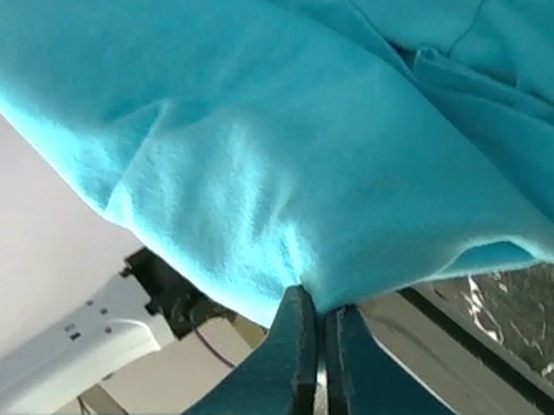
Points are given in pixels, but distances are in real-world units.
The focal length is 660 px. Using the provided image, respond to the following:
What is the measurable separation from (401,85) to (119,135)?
87 mm

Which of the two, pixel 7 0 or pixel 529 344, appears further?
pixel 529 344

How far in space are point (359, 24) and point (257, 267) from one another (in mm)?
130

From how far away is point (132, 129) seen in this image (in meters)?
0.198

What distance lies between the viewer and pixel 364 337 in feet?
0.347

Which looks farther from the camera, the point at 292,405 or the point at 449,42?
the point at 449,42

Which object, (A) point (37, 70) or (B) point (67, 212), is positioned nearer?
(A) point (37, 70)

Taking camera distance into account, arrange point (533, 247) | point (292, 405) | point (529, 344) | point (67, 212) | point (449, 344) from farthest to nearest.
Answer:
point (67, 212) → point (449, 344) → point (529, 344) → point (533, 247) → point (292, 405)

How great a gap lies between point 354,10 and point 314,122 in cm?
8.8

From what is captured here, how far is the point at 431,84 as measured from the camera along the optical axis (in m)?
0.236

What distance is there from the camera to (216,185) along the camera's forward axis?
0.593ft

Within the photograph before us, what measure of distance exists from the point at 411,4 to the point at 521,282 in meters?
0.167

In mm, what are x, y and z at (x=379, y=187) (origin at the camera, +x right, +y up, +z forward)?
(26, 5, 167)

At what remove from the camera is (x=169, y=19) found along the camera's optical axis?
0.704 feet

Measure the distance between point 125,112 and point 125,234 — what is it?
734 mm

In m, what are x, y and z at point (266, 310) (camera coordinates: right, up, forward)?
(-0.002, -0.025, 0.160)

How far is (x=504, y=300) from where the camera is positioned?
1.180 feet

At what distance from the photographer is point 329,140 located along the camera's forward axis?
7.20 inches

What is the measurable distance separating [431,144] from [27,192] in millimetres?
716

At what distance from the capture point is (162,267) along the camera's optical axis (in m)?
0.584

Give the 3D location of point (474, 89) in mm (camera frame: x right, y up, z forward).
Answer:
(69, 42, 224)

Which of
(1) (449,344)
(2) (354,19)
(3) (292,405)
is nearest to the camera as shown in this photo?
(3) (292,405)

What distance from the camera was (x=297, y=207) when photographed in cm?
16.2
